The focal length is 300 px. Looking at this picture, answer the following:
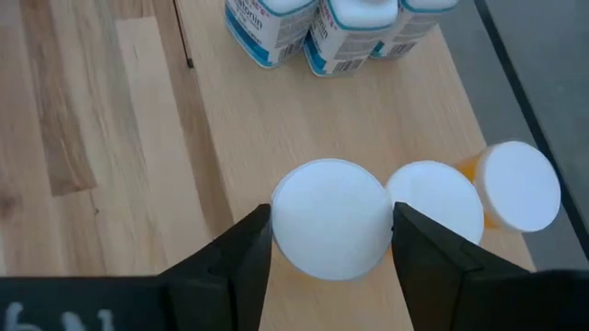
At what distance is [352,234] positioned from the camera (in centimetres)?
10.4

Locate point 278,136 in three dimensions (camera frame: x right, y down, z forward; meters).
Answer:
(-0.014, -0.021, 0.196)

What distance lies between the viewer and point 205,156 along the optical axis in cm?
32.8

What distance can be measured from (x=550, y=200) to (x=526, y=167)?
2.0 cm

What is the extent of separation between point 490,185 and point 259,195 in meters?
0.12

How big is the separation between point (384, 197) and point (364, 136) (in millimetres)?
107

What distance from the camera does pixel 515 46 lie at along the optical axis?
5.119ft

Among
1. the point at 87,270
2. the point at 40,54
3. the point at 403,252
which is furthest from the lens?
the point at 40,54

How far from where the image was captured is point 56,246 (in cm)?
28.0

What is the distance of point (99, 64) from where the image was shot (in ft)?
1.07

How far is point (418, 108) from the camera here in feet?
0.73

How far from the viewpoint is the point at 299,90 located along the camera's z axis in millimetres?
206

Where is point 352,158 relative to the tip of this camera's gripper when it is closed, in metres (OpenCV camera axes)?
(0.025, -0.025, 0.095)

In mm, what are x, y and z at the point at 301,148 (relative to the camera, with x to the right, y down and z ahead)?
(1, -13, 198)

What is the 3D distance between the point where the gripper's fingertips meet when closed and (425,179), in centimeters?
5.4

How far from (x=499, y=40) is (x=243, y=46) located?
182.4cm

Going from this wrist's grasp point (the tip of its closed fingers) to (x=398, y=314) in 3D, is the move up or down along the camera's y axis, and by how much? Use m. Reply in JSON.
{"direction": "down", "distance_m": 0.074}

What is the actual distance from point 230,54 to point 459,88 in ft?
0.58

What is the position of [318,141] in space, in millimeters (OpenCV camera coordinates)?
(13, -18, 202)

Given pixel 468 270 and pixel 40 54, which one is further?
pixel 40 54

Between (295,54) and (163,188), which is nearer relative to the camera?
(295,54)

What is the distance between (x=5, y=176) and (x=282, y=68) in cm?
29.1

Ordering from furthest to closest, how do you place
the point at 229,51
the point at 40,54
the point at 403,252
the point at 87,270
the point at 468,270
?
1. the point at 40,54
2. the point at 87,270
3. the point at 229,51
4. the point at 403,252
5. the point at 468,270

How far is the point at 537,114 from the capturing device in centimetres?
151.5

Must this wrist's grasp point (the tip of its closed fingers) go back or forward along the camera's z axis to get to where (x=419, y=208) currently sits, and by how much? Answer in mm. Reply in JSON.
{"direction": "forward", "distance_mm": 20}

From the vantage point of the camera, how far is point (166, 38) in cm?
34.8
